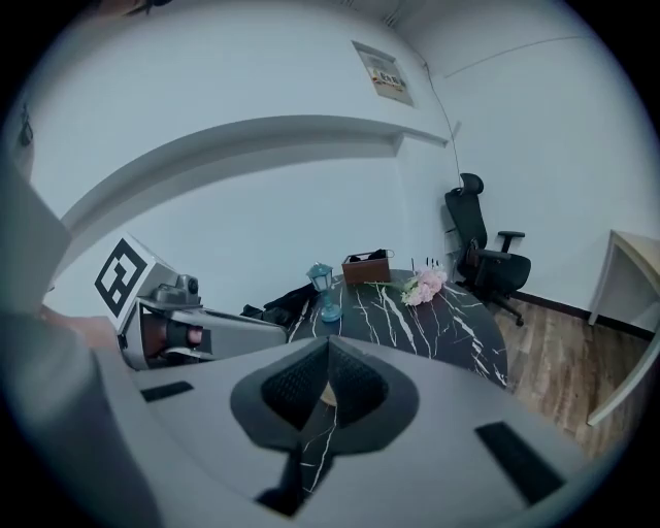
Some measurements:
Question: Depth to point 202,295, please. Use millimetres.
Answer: 573 millimetres

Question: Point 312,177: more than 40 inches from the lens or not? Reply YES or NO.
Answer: NO

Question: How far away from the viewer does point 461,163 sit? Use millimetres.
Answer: 996 millimetres

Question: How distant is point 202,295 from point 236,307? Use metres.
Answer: 0.166 metres

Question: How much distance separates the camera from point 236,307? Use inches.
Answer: 25.6 inches

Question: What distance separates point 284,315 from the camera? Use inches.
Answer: 20.3 inches

